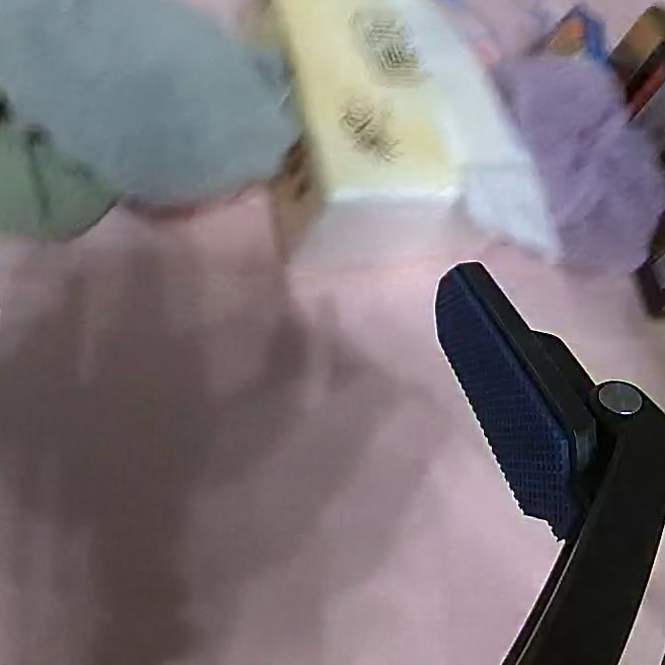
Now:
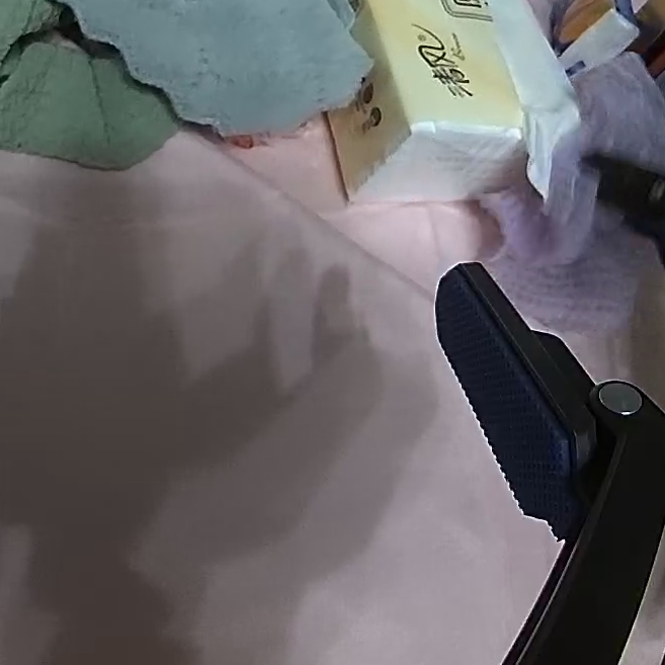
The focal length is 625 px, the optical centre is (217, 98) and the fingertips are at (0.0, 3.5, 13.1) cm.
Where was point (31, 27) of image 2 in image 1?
out of view
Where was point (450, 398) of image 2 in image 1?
[422, 427]
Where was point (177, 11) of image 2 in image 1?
[107, 93]
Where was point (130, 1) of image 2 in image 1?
[63, 85]
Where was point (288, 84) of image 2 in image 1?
[212, 158]
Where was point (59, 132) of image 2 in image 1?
[3, 206]
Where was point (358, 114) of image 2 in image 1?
[292, 182]
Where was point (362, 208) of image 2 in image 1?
[304, 267]
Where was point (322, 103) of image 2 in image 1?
[248, 175]
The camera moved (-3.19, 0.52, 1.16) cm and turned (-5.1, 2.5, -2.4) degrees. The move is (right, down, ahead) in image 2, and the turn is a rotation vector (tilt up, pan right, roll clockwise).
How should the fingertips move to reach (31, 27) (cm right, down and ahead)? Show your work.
In image 1: out of view, so can't triangulate
Depth ≈ 16.8 cm
Right of the camera ≈ -5.2 cm
Down from the camera ≈ -2.0 cm
From the fingertips = (right, down, depth) − fingertips = (-5.2, -2.0, 16.8) − (0.0, 3.5, 13.1) = (-5.2, -5.5, 3.7) cm
Would the fingertips close on that exact spot? no
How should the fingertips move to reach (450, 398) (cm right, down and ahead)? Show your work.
In image 1: (422, 427)
Lens distortion: too large to triangulate
Depth ≈ 17.7 cm
Right of the camera ≈ 7.6 cm
Down from the camera ≈ 9.8 cm
From the fingertips = (right, down, depth) − fingertips = (7.6, 9.8, 17.7) − (0.0, 3.5, 13.1) = (7.6, 6.3, 4.6) cm
Would the fingertips close on that exact spot? no
